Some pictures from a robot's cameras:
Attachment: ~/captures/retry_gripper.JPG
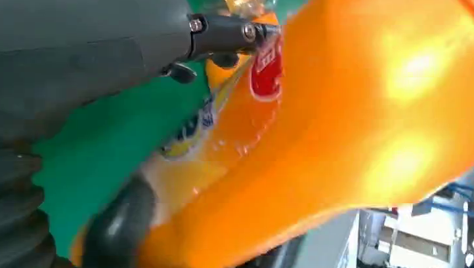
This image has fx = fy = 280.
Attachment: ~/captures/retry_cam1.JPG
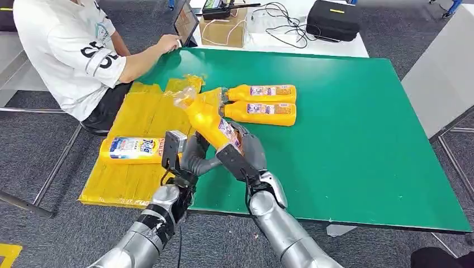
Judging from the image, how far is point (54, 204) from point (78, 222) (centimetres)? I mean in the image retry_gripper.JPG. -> 3.1
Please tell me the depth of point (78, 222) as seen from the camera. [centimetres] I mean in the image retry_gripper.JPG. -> 25.9
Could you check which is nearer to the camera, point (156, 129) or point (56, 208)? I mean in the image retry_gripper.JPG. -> point (56, 208)
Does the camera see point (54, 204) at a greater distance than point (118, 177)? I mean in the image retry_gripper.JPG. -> no
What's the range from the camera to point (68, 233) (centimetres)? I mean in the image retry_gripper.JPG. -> 25.3
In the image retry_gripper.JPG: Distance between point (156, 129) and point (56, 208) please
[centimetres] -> 12.4
